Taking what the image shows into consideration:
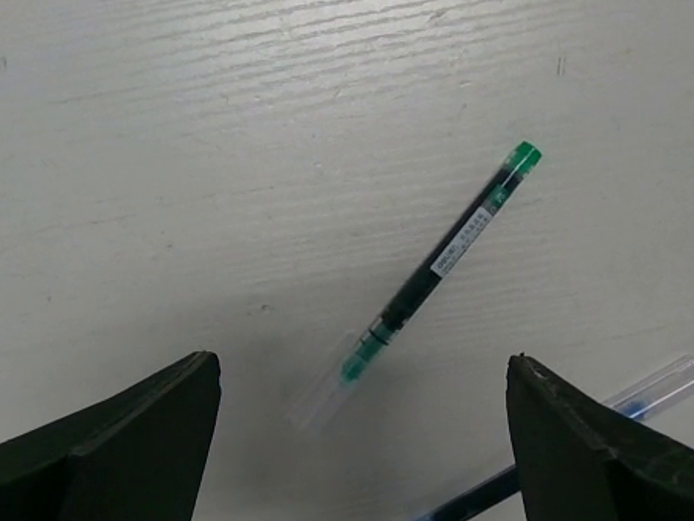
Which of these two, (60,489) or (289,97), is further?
(289,97)

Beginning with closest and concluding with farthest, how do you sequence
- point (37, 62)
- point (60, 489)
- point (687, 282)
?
point (60, 489), point (37, 62), point (687, 282)

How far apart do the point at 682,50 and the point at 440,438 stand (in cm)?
17.7

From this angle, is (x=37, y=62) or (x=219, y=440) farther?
(x=219, y=440)

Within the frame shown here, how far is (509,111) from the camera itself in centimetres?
22.5

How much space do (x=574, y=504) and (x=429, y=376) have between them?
0.152 m

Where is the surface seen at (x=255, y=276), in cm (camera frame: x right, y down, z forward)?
(-3.5, 0.6, 23.3)

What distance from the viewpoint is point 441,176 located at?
0.228 m

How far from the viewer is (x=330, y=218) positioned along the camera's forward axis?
0.230 meters

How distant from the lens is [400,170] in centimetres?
22.7

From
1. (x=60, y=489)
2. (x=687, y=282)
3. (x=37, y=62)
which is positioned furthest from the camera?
(x=687, y=282)

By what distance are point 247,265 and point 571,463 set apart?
16.1cm

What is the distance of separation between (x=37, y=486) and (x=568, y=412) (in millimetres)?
79

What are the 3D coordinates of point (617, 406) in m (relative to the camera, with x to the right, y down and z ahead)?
(0.115, 0.062, 0.246)

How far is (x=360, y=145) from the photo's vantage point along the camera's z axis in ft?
0.740

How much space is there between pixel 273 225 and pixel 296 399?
0.070m

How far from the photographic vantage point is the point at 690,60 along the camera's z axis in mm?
223

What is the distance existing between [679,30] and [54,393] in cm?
27.5

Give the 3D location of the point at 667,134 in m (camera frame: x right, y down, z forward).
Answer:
(0.123, -0.048, 0.228)

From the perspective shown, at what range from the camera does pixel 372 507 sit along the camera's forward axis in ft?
0.827

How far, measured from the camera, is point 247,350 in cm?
23.8

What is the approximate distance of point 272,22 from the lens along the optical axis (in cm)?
21.7
